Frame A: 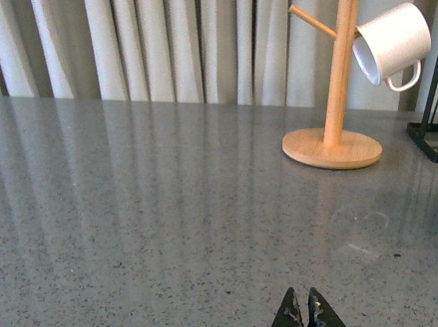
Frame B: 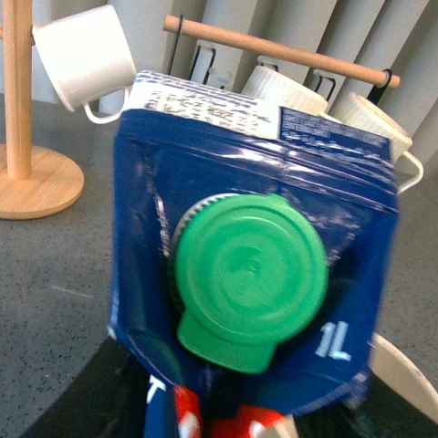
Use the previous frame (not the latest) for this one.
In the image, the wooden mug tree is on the right.
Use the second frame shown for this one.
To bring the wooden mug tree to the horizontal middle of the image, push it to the right.
